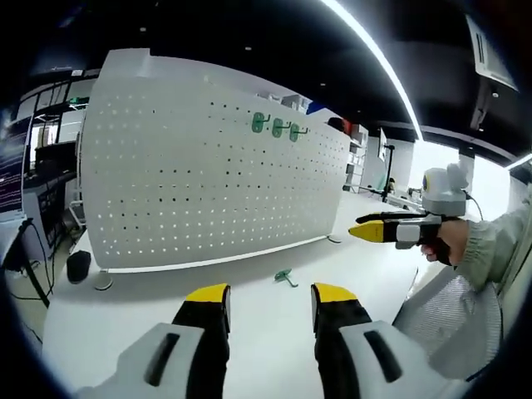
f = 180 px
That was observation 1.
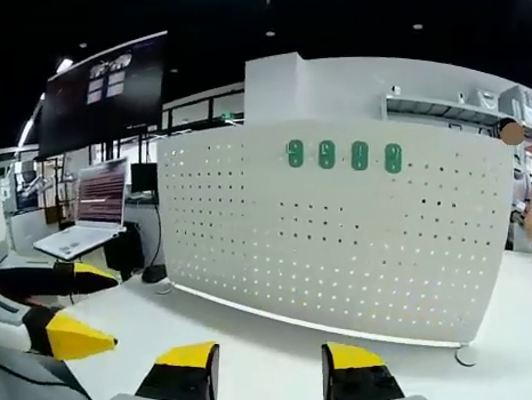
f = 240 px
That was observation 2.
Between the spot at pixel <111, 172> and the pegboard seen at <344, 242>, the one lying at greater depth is the spot at pixel <111, 172>.
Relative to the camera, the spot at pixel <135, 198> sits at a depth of 281.7cm.
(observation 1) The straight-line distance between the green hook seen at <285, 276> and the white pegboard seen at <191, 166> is 29.1cm.
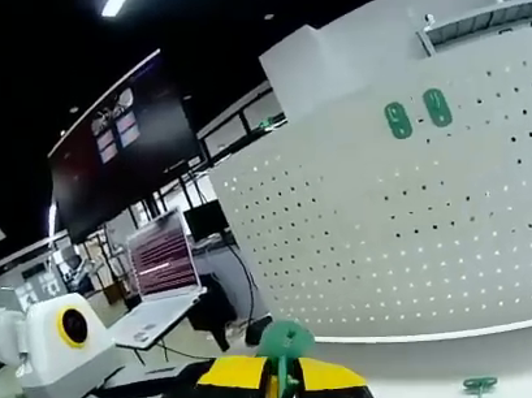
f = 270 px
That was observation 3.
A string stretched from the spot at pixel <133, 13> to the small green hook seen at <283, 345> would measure 245.2cm.
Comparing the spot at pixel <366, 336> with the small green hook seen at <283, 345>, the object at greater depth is the spot at pixel <366, 336>.
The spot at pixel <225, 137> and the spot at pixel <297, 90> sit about 210.2cm from each other.
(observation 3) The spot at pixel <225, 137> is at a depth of 467.0cm.
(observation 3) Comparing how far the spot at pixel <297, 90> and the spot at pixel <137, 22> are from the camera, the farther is the spot at pixel <297, 90>.
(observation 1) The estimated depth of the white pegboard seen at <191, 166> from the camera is 28.9cm.
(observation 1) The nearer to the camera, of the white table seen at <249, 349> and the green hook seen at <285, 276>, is the white table.
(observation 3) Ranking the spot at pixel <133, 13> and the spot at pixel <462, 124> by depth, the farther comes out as the spot at pixel <133, 13>.
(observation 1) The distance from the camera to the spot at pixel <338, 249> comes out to 52.7cm.
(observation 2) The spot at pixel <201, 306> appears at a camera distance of 48.4cm.
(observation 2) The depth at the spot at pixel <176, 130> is 459.2cm.
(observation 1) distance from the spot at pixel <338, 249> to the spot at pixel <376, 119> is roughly 491.4cm
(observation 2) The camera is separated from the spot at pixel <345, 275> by 37.3cm.
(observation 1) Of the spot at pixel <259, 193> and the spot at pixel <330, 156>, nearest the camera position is the spot at pixel <259, 193>.
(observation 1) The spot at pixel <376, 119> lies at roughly 379.6cm from the camera.
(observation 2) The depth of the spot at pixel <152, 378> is 5.7cm.
